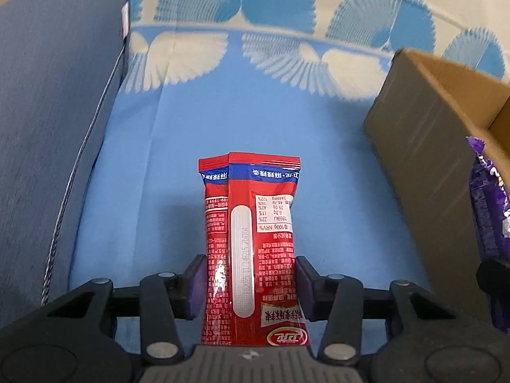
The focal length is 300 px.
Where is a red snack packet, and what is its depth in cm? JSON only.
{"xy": [266, 315], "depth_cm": 13.1}
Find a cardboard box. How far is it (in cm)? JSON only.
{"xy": [431, 102], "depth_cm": 25.2}
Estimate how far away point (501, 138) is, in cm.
38.4
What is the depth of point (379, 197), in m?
0.32
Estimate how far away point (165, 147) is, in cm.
31.5
